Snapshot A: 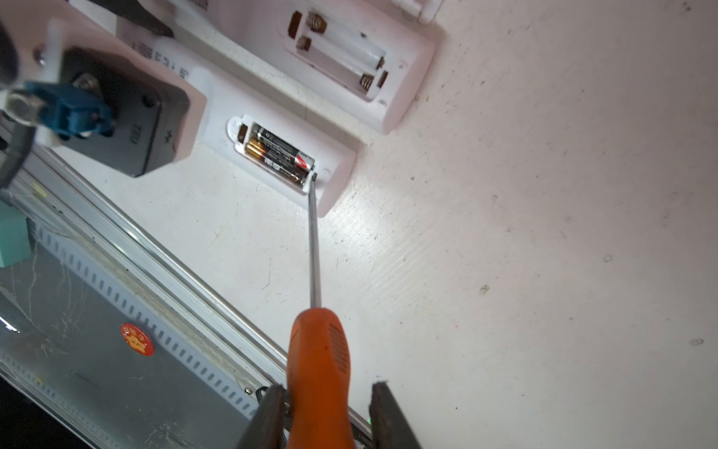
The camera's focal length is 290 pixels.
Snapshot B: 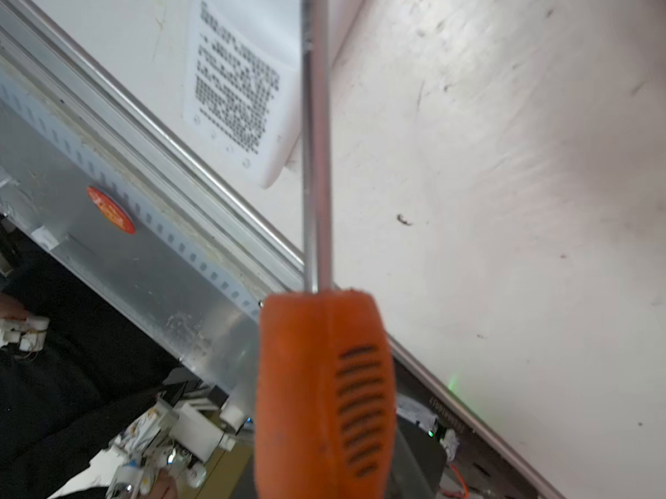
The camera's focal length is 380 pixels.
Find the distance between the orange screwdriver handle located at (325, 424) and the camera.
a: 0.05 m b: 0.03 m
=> a
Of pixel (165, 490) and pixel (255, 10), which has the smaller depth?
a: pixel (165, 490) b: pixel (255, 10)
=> b
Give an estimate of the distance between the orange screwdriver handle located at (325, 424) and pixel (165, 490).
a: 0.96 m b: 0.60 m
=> a
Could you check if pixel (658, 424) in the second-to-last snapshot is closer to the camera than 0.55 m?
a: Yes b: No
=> a
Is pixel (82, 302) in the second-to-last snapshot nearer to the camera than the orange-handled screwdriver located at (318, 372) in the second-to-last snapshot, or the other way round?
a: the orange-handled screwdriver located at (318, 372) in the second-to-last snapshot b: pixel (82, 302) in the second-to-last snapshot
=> a
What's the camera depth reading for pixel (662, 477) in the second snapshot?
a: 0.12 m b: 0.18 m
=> b
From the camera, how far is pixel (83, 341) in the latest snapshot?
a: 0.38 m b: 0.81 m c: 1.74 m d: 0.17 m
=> b
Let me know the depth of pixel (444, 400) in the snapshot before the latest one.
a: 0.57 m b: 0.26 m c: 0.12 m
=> b
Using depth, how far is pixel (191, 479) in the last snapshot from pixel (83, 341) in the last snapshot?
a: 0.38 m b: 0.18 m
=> a
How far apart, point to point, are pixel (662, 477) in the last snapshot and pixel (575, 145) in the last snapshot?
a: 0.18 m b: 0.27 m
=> a
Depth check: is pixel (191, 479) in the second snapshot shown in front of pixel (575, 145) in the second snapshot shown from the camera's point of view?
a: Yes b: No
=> b
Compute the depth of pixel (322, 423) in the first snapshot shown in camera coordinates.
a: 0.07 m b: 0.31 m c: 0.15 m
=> a
